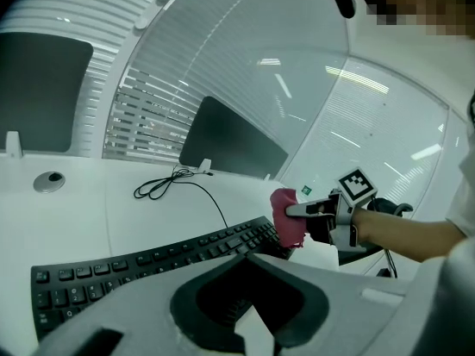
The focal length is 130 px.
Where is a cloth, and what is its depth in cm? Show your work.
Pixel: (283, 215)
Opposite edges: (284, 188), (294, 248)
Size in pixels = √((294 - 284)² + (248 - 188)²) = 61 px
True size ≈ 14.7 cm
Distance = focal length × true size / size in pixels = 130 × 14.7 / 61 = 31.3 cm
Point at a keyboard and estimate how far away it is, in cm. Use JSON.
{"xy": [159, 262], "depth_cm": 12.7}
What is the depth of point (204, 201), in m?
0.330
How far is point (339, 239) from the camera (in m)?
0.210
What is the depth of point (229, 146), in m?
0.512
